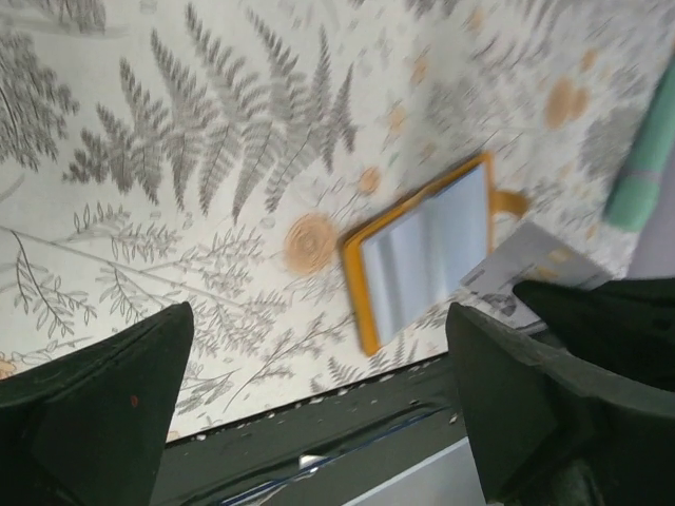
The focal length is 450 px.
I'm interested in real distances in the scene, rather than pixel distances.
[request] The point at [36, 383] and the point at [60, 456]: distance?
[reply] Approximately 1.4 centimeters.
[request] Compute the depth of the point at [543, 276] in camera coordinates.
[reply] Approximately 26.9 centimeters.
[request] Ranking the point at [118, 178] and the point at [60, 456] by distance from the camera, which comes out farther?
[reply] The point at [118, 178].
[request] How far off is the point at [543, 276] from the point at [118, 178]?
[reply] Approximately 23.4 centimeters.
[request] depth of the point at [88, 127]
[reply] Approximately 18.1 centimeters.
[request] How far back from the lens is the point at [120, 179]?
[reply] Approximately 19.5 centimeters.
[request] What depth would a depth sensor at the camera report for the point at [36, 383]?
[reply] Approximately 7.7 centimeters.
